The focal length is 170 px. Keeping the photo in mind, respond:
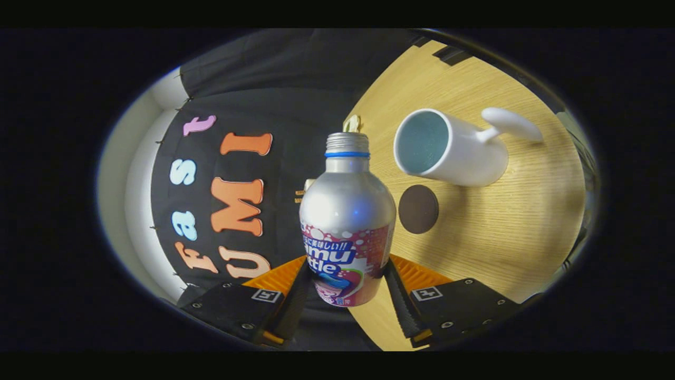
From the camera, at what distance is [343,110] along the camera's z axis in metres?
0.674

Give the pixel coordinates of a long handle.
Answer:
(516, 123)

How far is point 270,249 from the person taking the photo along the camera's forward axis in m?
0.680

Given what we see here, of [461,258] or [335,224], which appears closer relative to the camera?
[335,224]

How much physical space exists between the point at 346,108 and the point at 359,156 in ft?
2.330

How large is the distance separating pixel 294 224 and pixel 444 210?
0.625 meters

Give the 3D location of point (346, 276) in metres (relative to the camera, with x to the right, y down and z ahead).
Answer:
(0.004, 0.061, 0.104)

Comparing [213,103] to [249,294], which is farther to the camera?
[213,103]

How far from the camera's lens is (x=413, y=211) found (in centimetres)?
21.1

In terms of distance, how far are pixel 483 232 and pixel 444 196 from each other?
64 mm

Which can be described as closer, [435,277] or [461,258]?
[435,277]

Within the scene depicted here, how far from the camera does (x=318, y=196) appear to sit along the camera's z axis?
99 millimetres

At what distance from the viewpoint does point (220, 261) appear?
2.035 ft

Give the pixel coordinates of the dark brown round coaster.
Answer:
(418, 209)

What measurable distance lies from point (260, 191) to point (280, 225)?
0.181 m

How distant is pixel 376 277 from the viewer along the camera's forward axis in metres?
0.116

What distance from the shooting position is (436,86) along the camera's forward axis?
15.8cm

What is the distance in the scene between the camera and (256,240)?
66.0 cm

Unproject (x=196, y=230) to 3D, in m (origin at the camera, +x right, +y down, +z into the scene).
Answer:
(-0.669, 0.177, 0.577)

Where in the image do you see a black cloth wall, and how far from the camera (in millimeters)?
[296, 106], 637 millimeters
